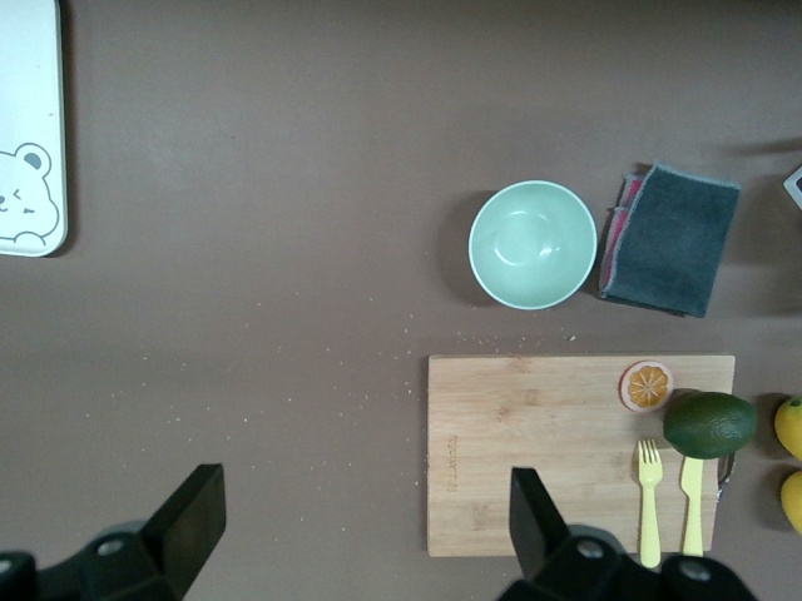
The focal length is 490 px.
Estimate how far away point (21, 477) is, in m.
0.543
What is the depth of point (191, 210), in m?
0.491
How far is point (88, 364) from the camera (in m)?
0.519
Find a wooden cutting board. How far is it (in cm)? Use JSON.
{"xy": [546, 413], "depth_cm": 52.1}
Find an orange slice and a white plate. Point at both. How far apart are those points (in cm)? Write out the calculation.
Orange slice: pixel (647, 382), depth ≈ 51.3 cm
White plate: pixel (31, 99), depth ≈ 46.6 cm
Offset across the image ≈ 68.1 cm
Depth offset = 51.3 - 46.6 = 4.7 cm
Straight-line distance = √(offset across the image² + depth offset²) = √(68.1² + 4.7²) = 68.3 cm
